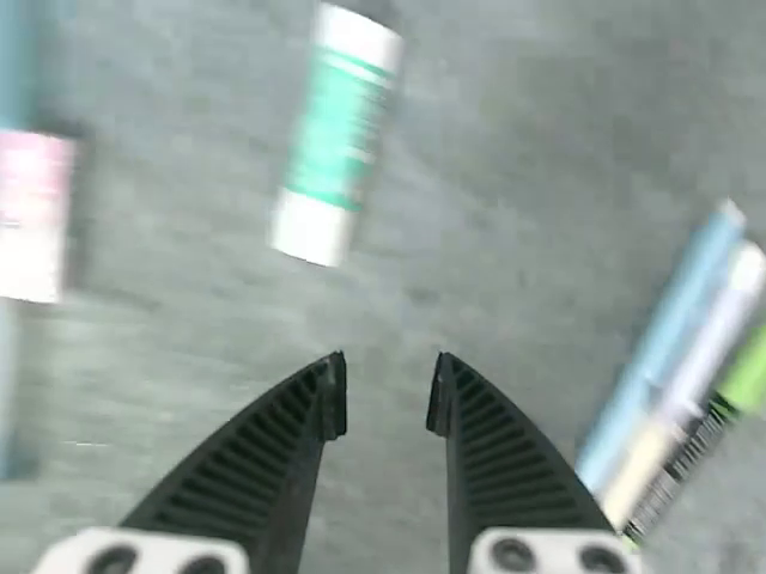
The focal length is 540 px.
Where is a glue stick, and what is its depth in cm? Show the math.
Position in the image: (332, 148)
Opposite edges: (297, 128), (373, 144)
Size in the image = √((373 - 297)² + (144 - 128)²) = 78 px
Real size ≈ 2.8 cm
Depth = focal length × real size / size in the image = 540 × 2.8 / 78 = 19.4 cm
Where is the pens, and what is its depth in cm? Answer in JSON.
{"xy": [684, 371], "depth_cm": 22.4}
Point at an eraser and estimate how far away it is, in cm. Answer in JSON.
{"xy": [32, 214], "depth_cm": 20.2}
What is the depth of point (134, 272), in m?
0.209
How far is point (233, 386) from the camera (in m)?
0.222
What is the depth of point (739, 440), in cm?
23.6
